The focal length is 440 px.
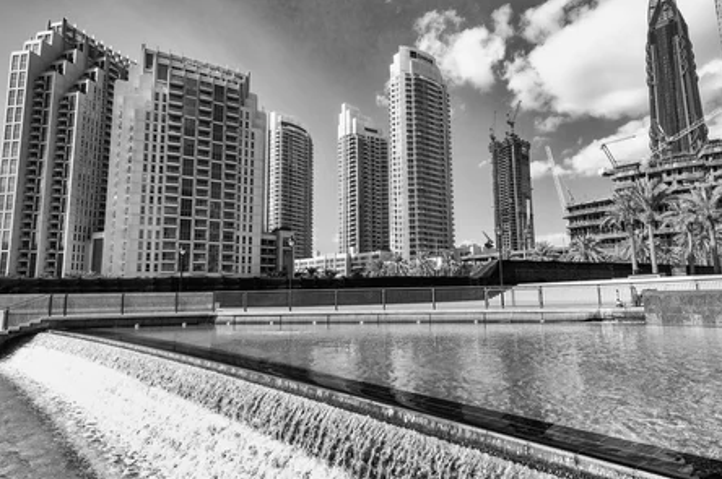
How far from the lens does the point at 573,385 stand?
672 centimetres

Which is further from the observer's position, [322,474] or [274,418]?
[274,418]

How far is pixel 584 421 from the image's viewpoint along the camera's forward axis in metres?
4.65

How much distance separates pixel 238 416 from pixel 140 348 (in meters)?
5.57

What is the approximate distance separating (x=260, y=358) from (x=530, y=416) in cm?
661

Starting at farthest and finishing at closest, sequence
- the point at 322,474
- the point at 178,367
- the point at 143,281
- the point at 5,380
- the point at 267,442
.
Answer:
the point at 143,281 > the point at 5,380 > the point at 178,367 > the point at 267,442 > the point at 322,474

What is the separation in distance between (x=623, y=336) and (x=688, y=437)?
1102 centimetres

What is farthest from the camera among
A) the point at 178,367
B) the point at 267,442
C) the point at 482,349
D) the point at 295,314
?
the point at 295,314

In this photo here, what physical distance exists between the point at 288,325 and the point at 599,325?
46.4ft

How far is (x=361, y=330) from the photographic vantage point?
60.3 feet

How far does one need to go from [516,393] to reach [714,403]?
2.40m

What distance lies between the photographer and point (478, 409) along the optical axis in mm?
4841

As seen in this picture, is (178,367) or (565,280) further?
(565,280)

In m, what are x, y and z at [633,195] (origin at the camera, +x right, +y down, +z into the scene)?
(26.27, -4.15, 42.12)

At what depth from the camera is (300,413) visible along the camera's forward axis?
5802 mm

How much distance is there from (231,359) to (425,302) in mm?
18697

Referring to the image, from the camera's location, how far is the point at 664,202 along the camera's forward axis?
4133 centimetres

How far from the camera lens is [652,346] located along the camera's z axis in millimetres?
11335

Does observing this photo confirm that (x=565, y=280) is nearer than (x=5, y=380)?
No

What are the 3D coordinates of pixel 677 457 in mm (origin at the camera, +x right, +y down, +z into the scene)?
(2360, 1629, 3202)

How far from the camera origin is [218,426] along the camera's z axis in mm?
6886

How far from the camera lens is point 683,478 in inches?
110

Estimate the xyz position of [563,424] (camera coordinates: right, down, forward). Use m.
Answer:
(2.09, 1.91, 4.46)
